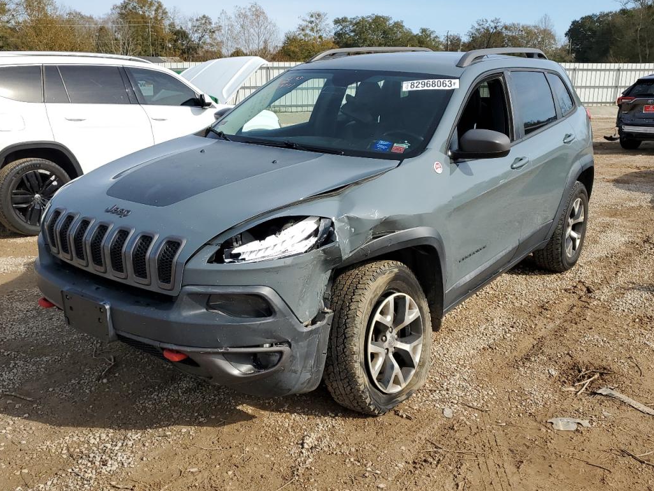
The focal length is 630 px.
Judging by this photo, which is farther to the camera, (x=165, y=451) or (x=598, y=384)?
(x=598, y=384)

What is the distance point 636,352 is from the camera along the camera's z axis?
411 centimetres

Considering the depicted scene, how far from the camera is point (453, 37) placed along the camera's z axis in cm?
5418

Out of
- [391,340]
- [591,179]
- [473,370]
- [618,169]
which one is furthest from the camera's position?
[618,169]

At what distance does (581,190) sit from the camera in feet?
18.0

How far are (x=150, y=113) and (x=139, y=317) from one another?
5.30 meters

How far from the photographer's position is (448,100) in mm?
3696

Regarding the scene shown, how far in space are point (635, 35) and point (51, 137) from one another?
5897 centimetres

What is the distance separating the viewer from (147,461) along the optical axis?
2.88 m

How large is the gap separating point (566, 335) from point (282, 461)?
2.38 metres

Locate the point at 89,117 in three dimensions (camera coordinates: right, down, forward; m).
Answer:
(-2.64, -1.42, 6.99)

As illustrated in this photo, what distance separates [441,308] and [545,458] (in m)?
0.95

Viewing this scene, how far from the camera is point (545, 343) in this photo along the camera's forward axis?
424 centimetres

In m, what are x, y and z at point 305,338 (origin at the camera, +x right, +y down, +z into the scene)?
(-0.09, 0.40, 2.73)

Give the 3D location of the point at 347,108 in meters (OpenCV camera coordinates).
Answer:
(0.12, -0.85, 3.95)

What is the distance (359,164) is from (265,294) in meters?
1.03

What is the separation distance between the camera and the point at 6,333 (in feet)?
13.8

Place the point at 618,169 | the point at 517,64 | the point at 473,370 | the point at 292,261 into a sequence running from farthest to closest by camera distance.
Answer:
the point at 618,169
the point at 517,64
the point at 473,370
the point at 292,261

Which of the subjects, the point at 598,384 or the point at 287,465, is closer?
the point at 287,465

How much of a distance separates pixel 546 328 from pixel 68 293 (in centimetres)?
318

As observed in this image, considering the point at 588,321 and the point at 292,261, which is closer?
the point at 292,261

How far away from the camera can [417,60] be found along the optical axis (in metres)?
4.19

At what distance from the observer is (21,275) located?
17.8 feet
